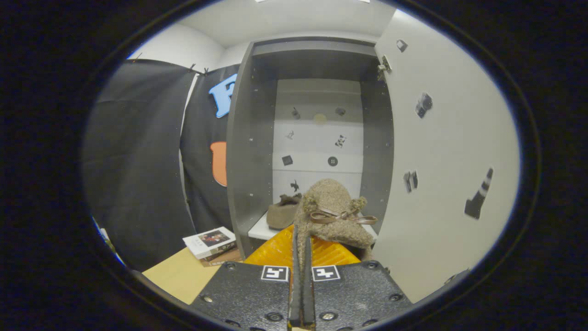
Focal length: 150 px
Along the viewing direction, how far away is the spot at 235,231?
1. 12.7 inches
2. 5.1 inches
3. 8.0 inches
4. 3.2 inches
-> 1.
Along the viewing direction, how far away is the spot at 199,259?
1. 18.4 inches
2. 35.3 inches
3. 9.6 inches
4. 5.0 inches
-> 1.
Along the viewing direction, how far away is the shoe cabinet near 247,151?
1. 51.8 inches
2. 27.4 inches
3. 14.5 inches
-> 3.
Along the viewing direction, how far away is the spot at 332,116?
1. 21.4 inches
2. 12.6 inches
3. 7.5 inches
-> 1.
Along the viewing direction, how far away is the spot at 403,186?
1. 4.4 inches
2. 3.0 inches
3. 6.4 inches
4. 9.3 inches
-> 4.
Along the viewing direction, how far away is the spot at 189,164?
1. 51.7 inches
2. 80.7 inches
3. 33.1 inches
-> 3.
